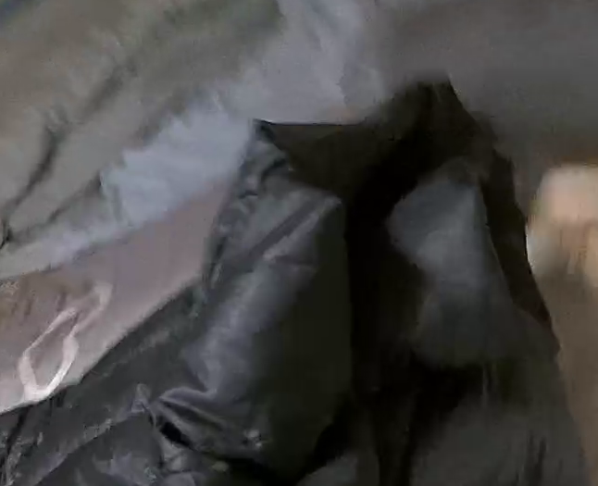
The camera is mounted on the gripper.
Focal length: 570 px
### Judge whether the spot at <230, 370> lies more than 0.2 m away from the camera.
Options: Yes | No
No

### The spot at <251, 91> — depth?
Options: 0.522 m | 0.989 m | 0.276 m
0.522 m

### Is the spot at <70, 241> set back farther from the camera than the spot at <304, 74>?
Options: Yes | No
Yes

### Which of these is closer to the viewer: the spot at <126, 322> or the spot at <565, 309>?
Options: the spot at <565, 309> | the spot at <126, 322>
the spot at <565, 309>

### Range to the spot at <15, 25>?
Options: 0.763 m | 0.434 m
0.763 m

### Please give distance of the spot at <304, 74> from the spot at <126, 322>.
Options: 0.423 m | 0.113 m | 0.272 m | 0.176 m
0.272 m

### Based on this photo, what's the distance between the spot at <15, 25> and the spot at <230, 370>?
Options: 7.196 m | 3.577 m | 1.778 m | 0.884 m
0.884 m

